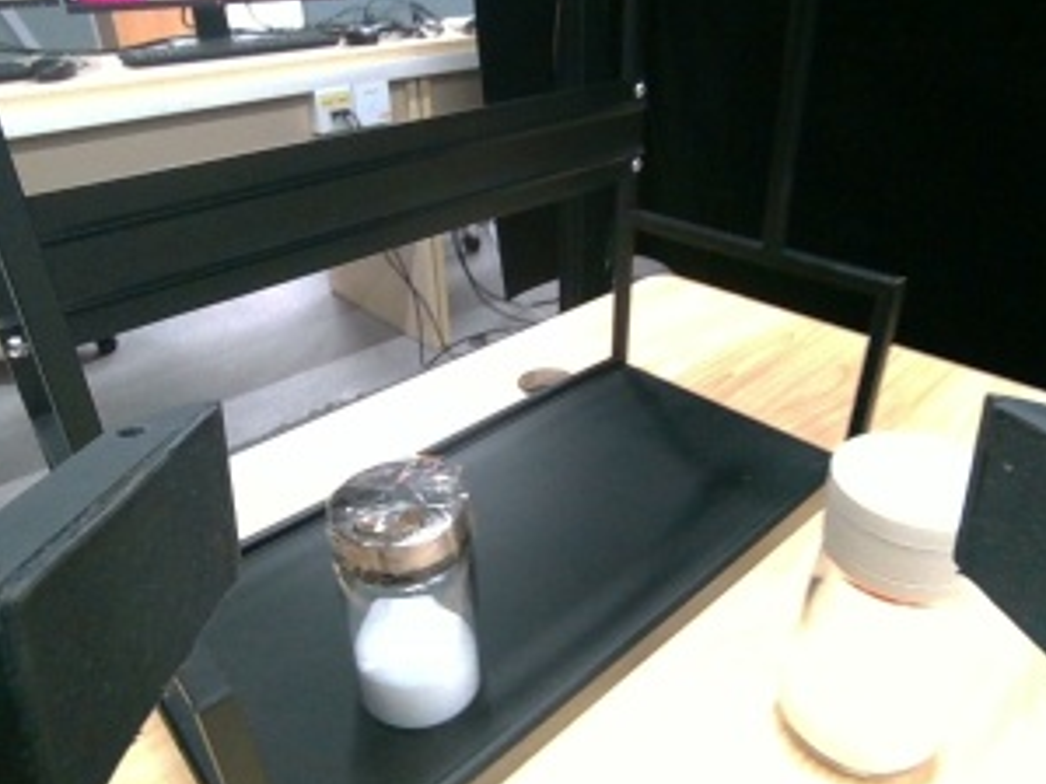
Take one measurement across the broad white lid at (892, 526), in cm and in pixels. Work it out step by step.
Real span ≈ 5.7 cm
Edge pixels: (884, 594), (904, 434)
Span in the image = sqrt((904 - 884)^2 + (594 - 434)^2) = 161 px
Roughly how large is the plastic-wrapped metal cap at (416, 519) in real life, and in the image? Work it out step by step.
Real span ≈ 5.1 cm
Edge pixels: (330, 519), (467, 519)
Span in the image = 467 - 330 = 137 px
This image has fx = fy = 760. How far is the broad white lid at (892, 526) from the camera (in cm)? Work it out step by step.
Distance from the camera = focal length * real span / span in the image = 760 * 5.7 / 161 = 26.9 cm
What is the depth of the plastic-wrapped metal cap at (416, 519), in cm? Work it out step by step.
Distance from the camera = focal length * real span / span in the image = 760 * 5.1 / 137 = 28.3 cm
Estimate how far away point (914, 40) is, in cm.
89.0
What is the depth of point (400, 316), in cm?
220.2
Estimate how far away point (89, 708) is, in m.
0.07
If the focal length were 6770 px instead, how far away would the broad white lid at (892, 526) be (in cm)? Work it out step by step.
Distance from the camera = focal length * real span / span in the image = 6770 * 5.7 / 161 = 239.7 cm
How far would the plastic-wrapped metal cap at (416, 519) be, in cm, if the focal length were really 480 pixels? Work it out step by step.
Distance from the camera = focal length * real span / span in the image = 480 * 5.1 / 137 = 17.9 cm
